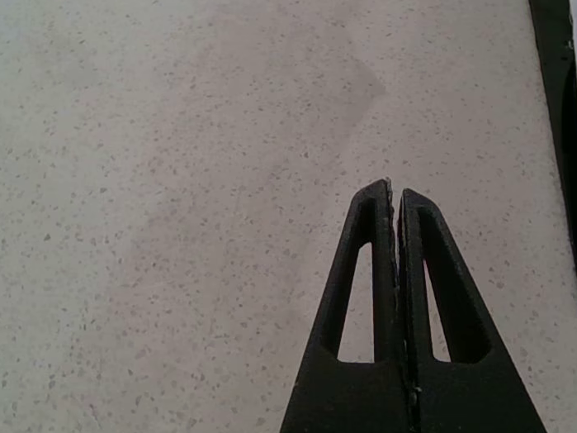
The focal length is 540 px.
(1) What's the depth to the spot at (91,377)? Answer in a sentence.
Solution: The distance from the camera to the spot at (91,377) is 286 millimeters.
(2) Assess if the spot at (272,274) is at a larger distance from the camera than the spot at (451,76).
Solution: No
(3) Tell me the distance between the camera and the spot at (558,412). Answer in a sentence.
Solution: The distance between the camera and the spot at (558,412) comes out to 263 millimeters.
